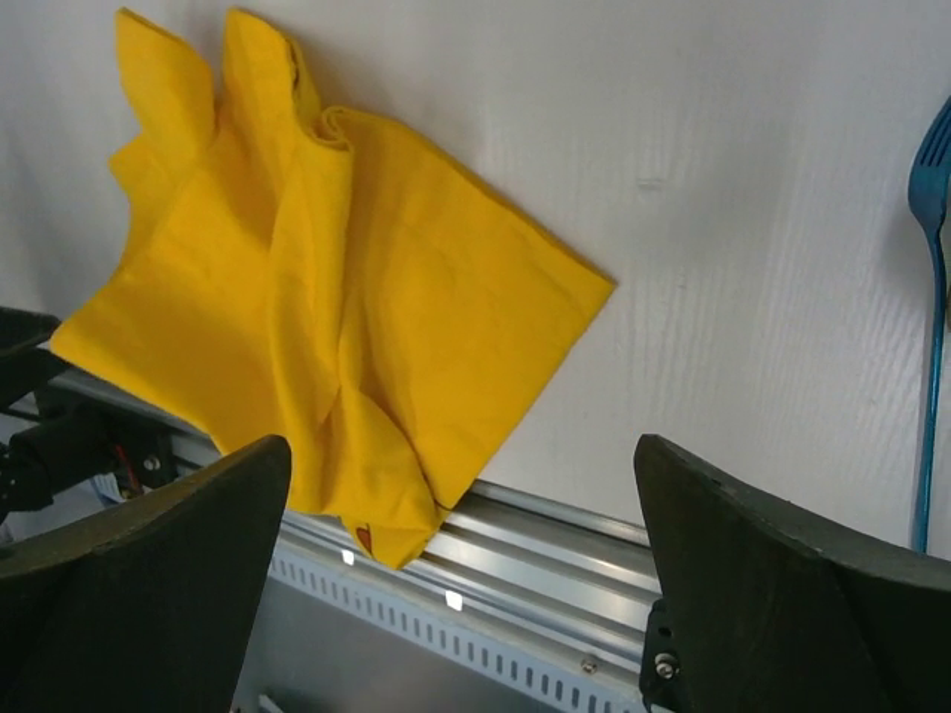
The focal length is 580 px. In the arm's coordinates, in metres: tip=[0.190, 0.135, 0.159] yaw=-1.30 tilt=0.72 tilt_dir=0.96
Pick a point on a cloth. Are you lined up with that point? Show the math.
Cloth: at (321, 285)
Where the gripper would land if it went straight down: (618, 312)
Error right in the image ≈ -0.148 m
Error up in the image ≈ 0.003 m
Image right, in the arm's axes = (cos(yaw), sin(yaw)) = (cos(-1.30), sin(-1.30)) = (0.267, -0.964)
Image up, in the arm's axes = (-sin(yaw), cos(yaw)) = (0.964, 0.267)
Move = error right × image right + error up × image up = -0.148 × (0.267, -0.964) + 0.003 × (0.964, 0.267) = (-0.037, 0.143) m
New position = tip + move = (0.190, 0.135) + (-0.037, 0.143) = (0.153, 0.278) m
Length of the move = √((-0.037)² + 0.143²) = 0.148 m
Lined up (within 0.02 m)? 0.148 ≥ 0.02, so no
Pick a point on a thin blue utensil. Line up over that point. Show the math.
Thin blue utensil: at (929, 177)
Where the gripper would land if it went straight down: (618, 312)
Error right in the image ≈ 0.103 m
Error up in the image ≈ 0.064 m
Image right, in the arm's axes = (cos(yaw), sin(yaw)) = (cos(-1.30), sin(-1.30)) = (0.267, -0.964)
Image up, in the arm's axes = (-sin(yaw), cos(yaw)) = (0.964, 0.267)
Move = error right × image right + error up × image up = 0.103 × (0.267, -0.964) + 0.064 × (0.964, 0.267) = (0.089, -0.082) m
New position = tip + move = (0.190, 0.135) + (0.089, -0.082) = (0.279, 0.053) m
Length of the move = √(0.089² + (-0.082)²) = 0.121 m
Lined up to begin with (within 0.02 m)? 0.121 ≥ 0.02, so no
